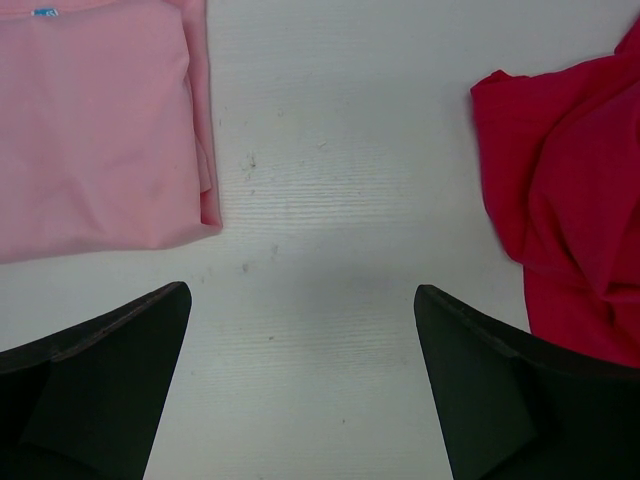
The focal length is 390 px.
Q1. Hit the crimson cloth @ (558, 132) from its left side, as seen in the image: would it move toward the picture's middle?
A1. No.

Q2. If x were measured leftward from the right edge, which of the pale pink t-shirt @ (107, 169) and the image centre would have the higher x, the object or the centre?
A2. The object.

